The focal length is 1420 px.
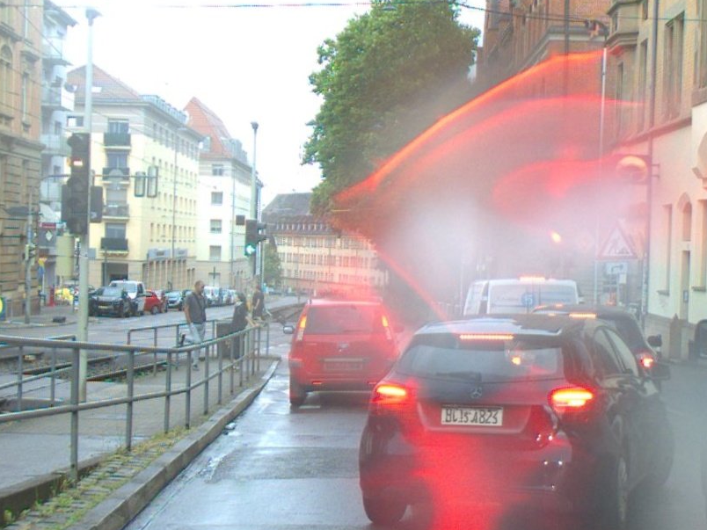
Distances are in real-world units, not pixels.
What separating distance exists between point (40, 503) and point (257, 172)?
81.7 feet

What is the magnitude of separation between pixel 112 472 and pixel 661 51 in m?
25.2

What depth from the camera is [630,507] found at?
927 cm

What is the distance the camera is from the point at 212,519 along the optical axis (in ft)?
31.4

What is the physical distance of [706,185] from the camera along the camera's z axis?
26093mm

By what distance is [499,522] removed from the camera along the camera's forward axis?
364 inches

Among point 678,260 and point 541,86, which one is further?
point 541,86

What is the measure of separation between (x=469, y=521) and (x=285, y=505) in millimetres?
1652

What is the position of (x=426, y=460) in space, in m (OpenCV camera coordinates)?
(0.47, 1.20, 9.11)

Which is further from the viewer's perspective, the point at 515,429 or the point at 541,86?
the point at 541,86

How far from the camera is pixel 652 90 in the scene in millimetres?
34326

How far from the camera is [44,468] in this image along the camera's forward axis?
1051 cm

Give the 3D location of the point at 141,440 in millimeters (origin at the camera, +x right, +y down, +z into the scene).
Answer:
(-2185, 1726, 14563)

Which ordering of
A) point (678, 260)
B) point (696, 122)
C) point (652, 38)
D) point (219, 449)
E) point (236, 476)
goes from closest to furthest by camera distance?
1. point (236, 476)
2. point (219, 449)
3. point (696, 122)
4. point (678, 260)
5. point (652, 38)

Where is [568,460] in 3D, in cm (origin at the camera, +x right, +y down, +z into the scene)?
(134, 116, 878)

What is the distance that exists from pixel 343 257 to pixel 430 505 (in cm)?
165

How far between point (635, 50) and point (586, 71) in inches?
896

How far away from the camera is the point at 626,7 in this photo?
37.3 metres

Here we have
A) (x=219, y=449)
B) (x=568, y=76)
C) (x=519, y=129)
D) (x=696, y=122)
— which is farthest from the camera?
(x=519, y=129)

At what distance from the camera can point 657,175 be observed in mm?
33914

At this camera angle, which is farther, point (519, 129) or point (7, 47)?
point (519, 129)

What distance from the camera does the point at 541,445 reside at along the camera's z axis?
8952mm

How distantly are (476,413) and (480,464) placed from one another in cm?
31
